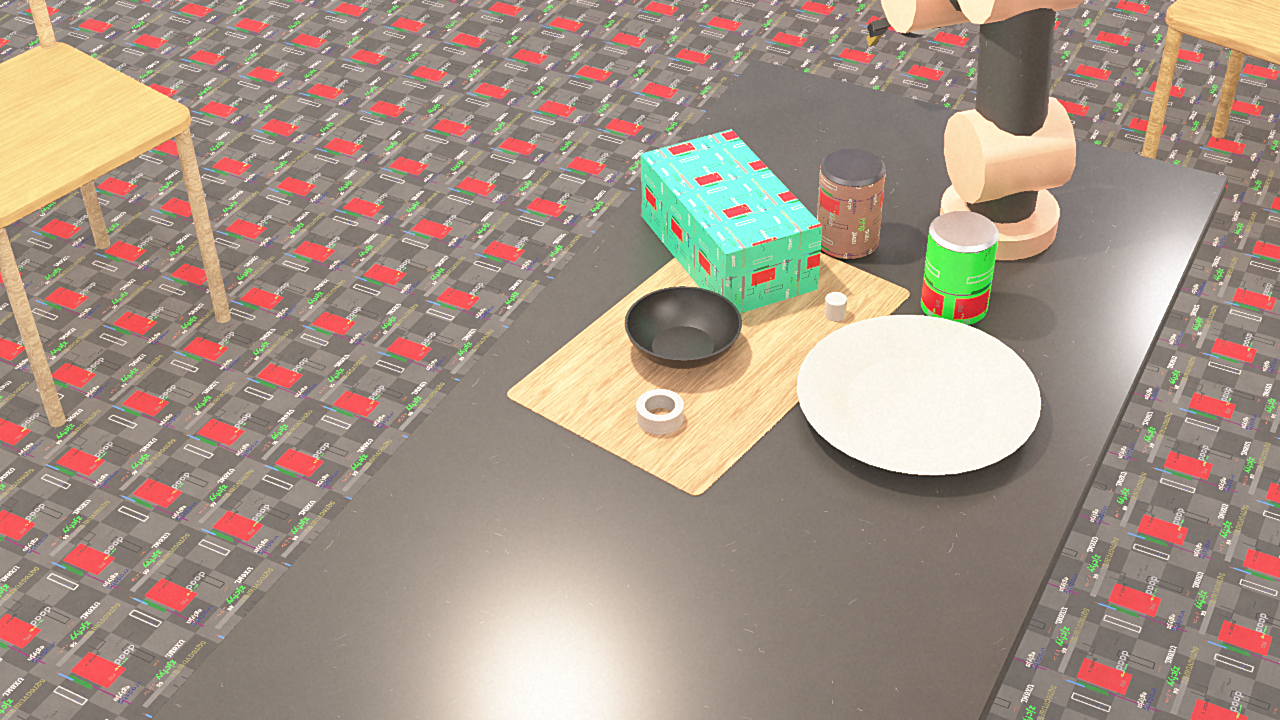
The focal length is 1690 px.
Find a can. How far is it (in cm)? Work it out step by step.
Location: (850, 203)
Edge pixels: (844, 259), (854, 149)
Apparent span = √((854 - 844)² + (259 - 149)²) = 110 px
Actual span ≈ 12.7 cm
Distance from the camera = focal length · actual span / apparent span = 1690 · 12.7 / 110 = 195.1 cm
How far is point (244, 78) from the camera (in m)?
3.94
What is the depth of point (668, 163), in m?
1.96
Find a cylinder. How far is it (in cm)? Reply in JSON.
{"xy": [835, 306], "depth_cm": 186.0}
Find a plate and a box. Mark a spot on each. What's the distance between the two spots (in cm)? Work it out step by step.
Plate: at (918, 394), depth ≈ 177.4 cm
Box: at (730, 221), depth ≈ 186.7 cm
Gap in the image plane ≈ 27.0 cm
Depth gap = 186.7 - 177.4 = 9.3 cm
Distance = √(gap in the image plane² + depth gap²) = √(27.0² + 9.3²) = 28.6 cm
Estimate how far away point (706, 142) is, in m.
1.99
